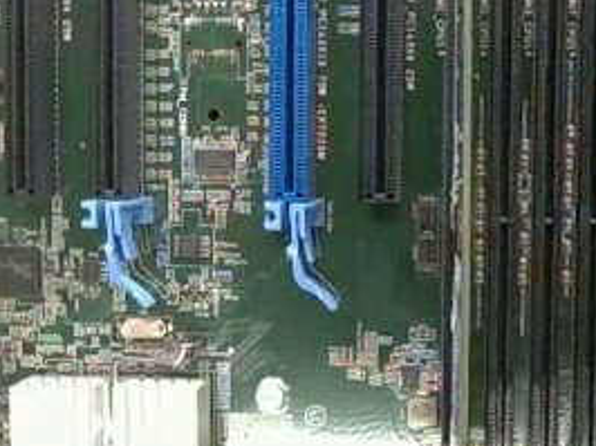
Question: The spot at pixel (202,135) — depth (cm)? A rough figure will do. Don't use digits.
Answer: Twenty-one centimetres.

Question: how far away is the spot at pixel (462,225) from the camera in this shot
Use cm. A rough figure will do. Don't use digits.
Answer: Eighteen centimetres.

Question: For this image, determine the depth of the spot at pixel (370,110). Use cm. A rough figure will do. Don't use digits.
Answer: Twenty centimetres.

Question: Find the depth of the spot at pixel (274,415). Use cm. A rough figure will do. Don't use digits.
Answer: Twenty-one centimetres.

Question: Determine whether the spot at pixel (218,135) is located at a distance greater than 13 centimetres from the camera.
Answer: Yep.

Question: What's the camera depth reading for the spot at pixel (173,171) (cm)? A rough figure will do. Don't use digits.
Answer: Twenty-one centimetres.

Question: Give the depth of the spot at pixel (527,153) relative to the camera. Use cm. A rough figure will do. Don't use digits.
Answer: Twenty centimetres.

